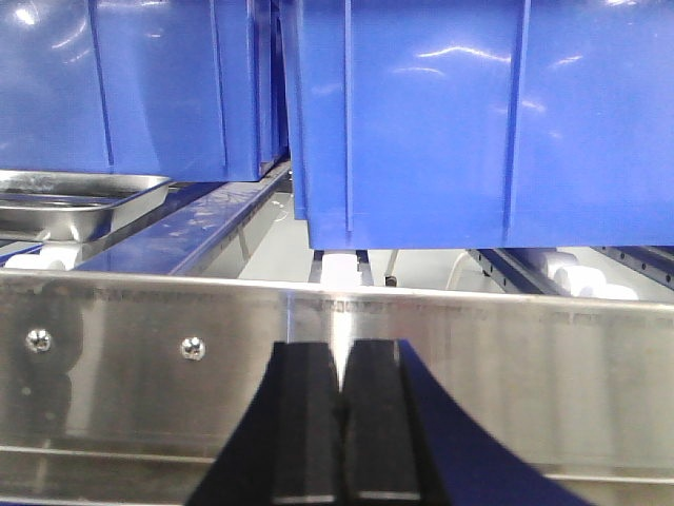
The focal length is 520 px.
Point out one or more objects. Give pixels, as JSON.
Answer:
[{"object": "tray", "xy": [73, 200]}]

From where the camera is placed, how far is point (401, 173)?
326 mm

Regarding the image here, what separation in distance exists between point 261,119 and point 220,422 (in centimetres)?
35.8

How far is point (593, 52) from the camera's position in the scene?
306 mm

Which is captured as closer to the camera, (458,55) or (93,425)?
(93,425)

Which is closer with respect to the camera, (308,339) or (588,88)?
(308,339)

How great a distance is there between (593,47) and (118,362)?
30.1cm

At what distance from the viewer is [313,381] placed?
9.7 cm

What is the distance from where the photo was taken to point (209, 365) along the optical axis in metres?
0.206

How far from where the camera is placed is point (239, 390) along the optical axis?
0.207 meters

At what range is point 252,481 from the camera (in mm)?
73

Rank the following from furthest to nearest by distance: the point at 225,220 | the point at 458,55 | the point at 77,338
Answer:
the point at 225,220, the point at 458,55, the point at 77,338

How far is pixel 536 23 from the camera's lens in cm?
30.0

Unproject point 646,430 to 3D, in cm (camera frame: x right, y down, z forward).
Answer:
(12.5, 7.9, 21.0)

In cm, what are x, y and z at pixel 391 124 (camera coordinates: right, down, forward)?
(3.4, -6.7, 31.7)

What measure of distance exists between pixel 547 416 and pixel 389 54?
0.208 meters

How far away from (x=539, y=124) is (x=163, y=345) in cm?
24.7

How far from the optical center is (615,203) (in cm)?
33.6
